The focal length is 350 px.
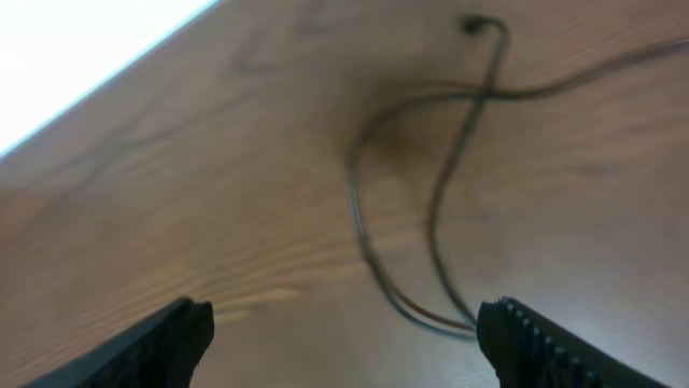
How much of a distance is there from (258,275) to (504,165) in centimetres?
24.4

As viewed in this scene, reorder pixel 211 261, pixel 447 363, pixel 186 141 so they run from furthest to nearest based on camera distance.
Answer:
pixel 186 141
pixel 211 261
pixel 447 363

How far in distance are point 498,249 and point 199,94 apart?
1.163 ft

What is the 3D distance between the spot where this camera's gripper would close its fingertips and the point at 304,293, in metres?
0.238

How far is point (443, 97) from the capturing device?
30.3 cm

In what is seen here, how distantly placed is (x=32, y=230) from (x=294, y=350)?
0.429m

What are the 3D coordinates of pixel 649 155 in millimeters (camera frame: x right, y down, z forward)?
(214, -27, 245)

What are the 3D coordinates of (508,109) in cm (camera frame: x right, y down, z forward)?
(13.1, -6.9, 28.2)

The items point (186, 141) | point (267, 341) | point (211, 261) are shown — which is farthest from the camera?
point (186, 141)

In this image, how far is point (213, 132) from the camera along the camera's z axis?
0.388 meters

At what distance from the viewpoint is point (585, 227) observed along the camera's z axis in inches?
9.94

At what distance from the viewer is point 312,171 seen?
33.7 centimetres

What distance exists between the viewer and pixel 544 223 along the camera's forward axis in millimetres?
262

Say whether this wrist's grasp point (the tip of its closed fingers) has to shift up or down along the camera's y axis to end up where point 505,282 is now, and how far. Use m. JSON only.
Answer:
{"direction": "down", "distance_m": 0.034}

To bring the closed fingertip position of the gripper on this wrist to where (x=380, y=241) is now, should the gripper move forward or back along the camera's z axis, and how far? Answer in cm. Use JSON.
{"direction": "forward", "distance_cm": 20.9}

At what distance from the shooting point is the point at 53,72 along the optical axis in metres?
0.429

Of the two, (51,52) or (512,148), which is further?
(51,52)

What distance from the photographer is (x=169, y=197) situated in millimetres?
398

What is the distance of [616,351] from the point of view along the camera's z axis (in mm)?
236

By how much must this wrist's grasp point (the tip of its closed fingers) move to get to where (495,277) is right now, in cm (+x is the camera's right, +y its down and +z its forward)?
(11.5, 3.0, 17.4)

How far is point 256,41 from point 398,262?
11.08 inches

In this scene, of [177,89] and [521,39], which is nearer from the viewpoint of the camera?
[521,39]

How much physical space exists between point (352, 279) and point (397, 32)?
23.0cm

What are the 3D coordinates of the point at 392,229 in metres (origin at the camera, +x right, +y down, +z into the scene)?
(0.039, 0.030, 0.302)

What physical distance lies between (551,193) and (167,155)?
39.5 cm

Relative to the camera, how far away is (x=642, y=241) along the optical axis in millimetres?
240

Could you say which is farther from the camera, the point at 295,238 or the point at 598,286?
the point at 295,238
